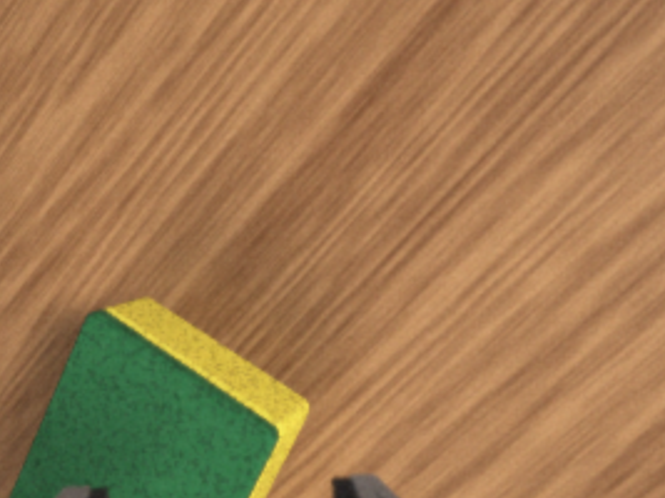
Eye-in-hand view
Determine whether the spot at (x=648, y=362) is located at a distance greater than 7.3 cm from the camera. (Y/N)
Y
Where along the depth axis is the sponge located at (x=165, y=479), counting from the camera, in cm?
18.0
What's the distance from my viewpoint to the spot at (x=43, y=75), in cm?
21.5
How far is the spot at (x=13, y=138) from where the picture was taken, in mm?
220
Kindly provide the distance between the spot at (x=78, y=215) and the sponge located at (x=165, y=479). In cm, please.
8.5
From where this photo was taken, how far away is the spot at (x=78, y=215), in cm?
21.6
